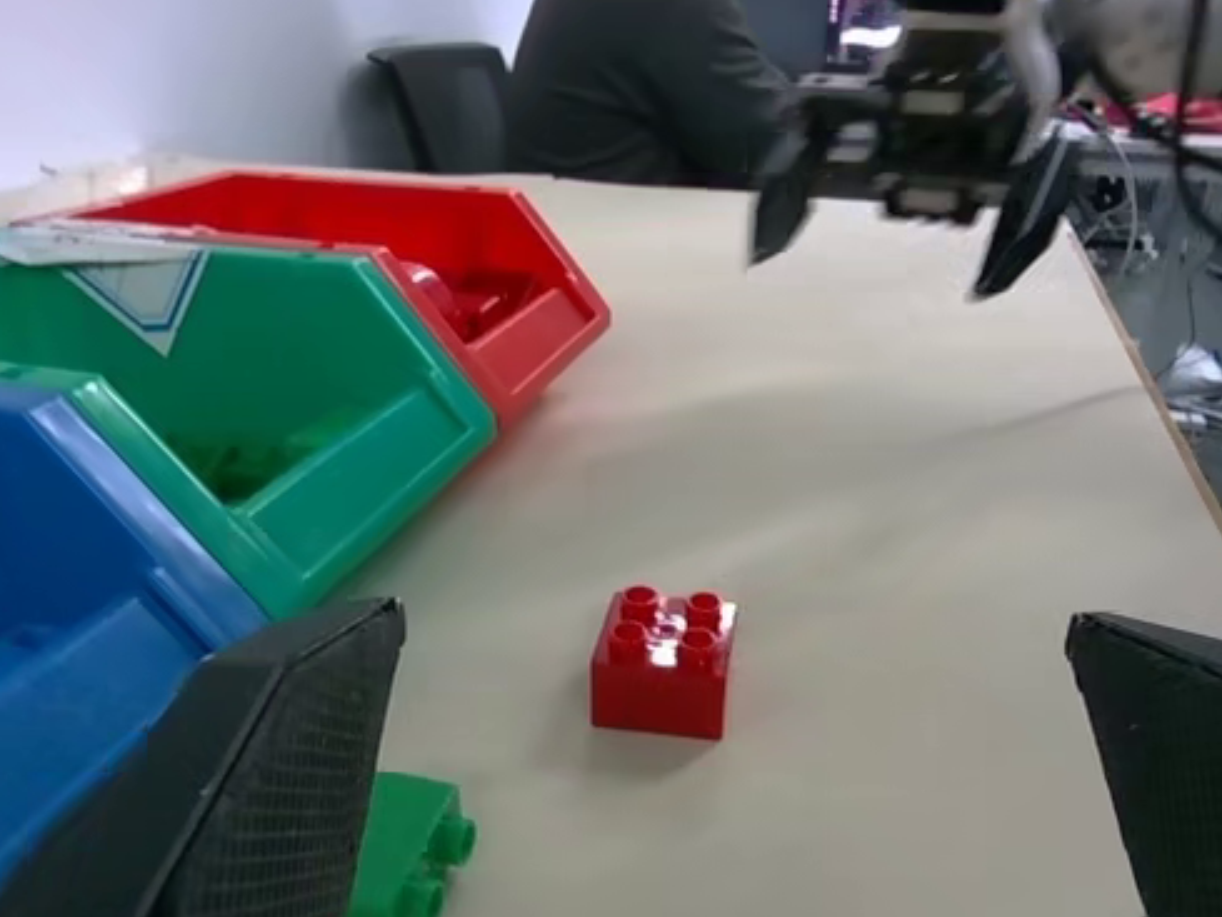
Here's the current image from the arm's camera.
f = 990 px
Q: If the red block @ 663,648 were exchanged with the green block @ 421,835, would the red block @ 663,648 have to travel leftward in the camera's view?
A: yes
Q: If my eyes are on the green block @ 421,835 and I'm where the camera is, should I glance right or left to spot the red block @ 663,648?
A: right
